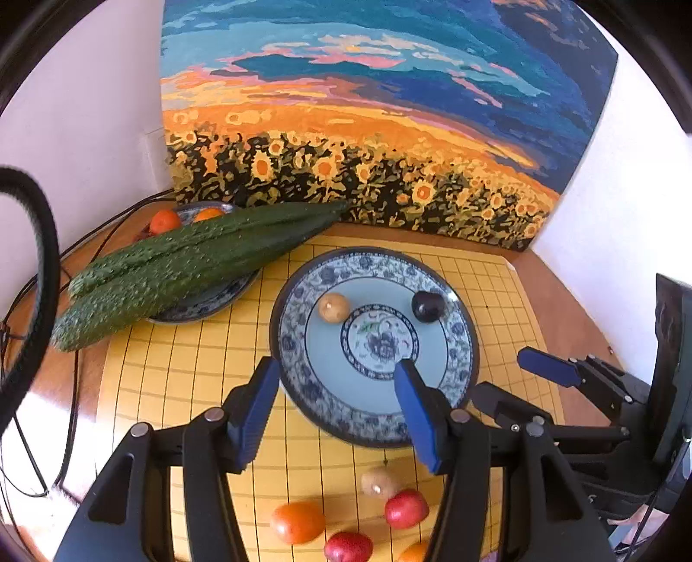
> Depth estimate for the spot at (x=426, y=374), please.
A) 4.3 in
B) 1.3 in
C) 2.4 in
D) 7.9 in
D)
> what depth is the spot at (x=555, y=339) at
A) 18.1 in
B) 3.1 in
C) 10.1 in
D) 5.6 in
C)
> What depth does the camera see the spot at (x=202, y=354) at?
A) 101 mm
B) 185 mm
B)
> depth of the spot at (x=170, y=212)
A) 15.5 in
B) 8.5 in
B)
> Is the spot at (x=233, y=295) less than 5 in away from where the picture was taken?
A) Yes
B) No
B)
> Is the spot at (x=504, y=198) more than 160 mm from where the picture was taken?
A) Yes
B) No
A)
